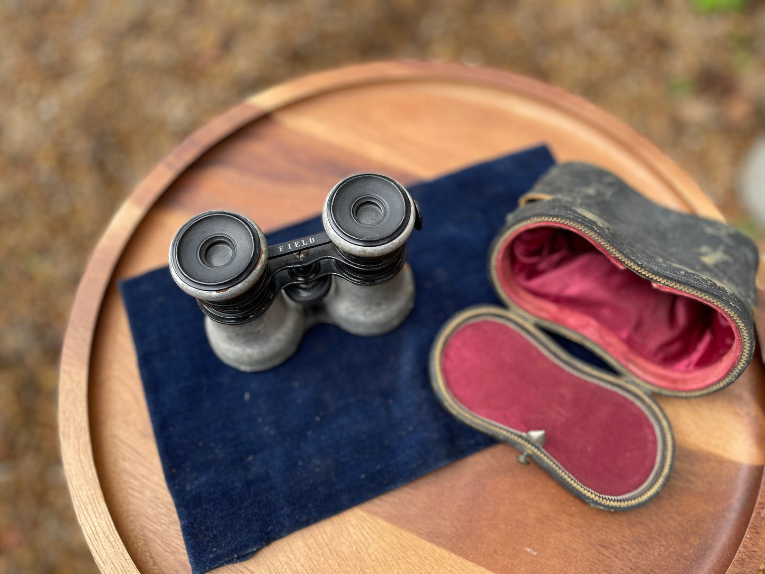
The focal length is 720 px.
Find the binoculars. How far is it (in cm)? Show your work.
Position in the image: (300, 272)
Edge pixels: (197, 300), (421, 224)
Size in the image = √((421 − 197)² + (300 − 224)²) = 237 px
Real size ≈ 9.6 cm
Distance from the camera = focal length × real size / size in the image = 720 × 9.6 / 237 = 29.2 cm
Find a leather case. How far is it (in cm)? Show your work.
Position in the image: (608, 310)
Edge pixels: (519, 457), (675, 212)
Size in the image = √((675 − 519)² + (457 − 212)²) = 290 px
Real size ≈ 13.2 cm
Distance from the camera = focal length × real size / size in the image = 720 × 13.2 / 290 = 32.8 cm
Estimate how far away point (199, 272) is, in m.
0.27
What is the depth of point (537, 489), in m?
0.32
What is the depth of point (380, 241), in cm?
27.2
